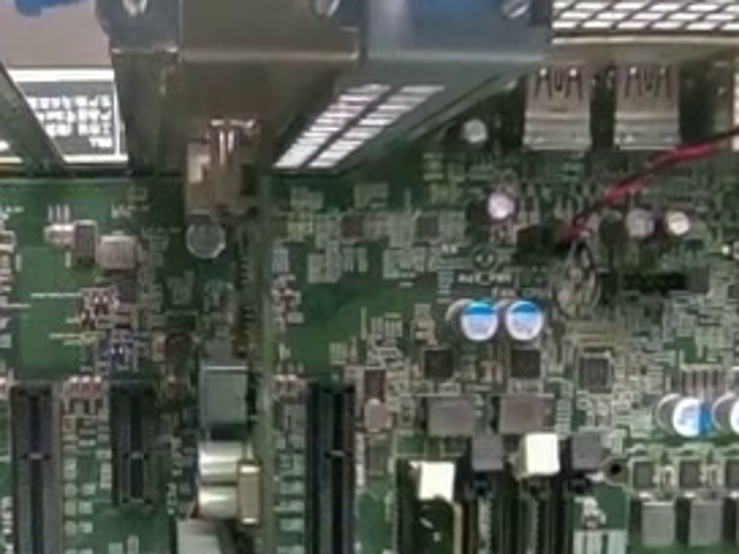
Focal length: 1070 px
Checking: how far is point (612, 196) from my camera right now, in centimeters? About 23.5 centimeters.
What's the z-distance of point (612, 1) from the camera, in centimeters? About 18.0 centimeters.
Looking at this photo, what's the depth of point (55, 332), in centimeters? About 21.6 centimeters.
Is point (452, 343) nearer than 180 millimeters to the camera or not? No.
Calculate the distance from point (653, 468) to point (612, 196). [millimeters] About 59 millimeters.
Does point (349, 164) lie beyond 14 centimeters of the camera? Yes.
